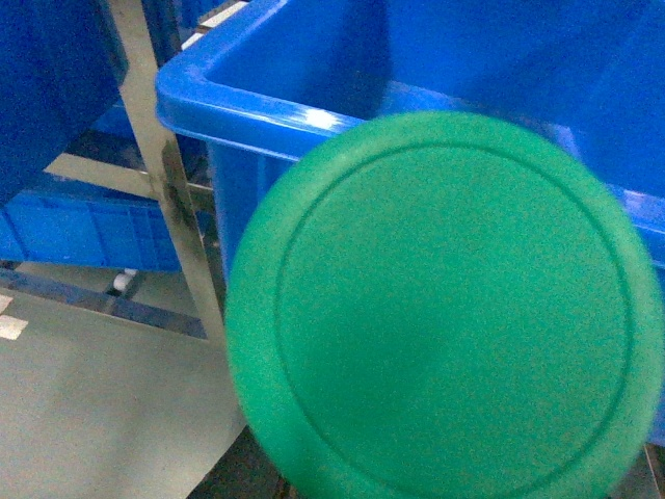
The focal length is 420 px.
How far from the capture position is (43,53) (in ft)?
1.040

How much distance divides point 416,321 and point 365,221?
22 mm

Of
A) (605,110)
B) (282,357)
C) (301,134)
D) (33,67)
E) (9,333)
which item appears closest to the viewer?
(282,357)

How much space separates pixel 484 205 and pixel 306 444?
5.6 centimetres

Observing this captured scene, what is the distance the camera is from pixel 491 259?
0.265 feet

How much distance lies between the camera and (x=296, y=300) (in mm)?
81

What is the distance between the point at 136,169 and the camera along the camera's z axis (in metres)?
0.398

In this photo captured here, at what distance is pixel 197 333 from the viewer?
0.750m

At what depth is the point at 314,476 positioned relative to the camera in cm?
7.5

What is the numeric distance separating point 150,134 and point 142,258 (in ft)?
1.637

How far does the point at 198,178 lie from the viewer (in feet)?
1.313

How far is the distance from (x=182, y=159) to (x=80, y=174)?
4.95 inches

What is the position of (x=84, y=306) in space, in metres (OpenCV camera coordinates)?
(-0.467, 0.086, 0.755)

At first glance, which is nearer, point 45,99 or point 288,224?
point 288,224

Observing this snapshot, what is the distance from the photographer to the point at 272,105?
161 mm

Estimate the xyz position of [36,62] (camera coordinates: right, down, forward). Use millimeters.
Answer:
(-229, -148, 313)

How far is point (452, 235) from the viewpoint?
0.267ft

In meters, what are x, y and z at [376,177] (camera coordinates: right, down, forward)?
(0.007, -0.016, 0.081)

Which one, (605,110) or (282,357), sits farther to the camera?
(605,110)

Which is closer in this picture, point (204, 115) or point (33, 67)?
point (204, 115)

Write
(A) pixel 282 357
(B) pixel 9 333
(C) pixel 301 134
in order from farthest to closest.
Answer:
(B) pixel 9 333 > (C) pixel 301 134 > (A) pixel 282 357

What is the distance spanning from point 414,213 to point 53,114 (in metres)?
0.381

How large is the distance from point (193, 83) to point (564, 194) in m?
0.142
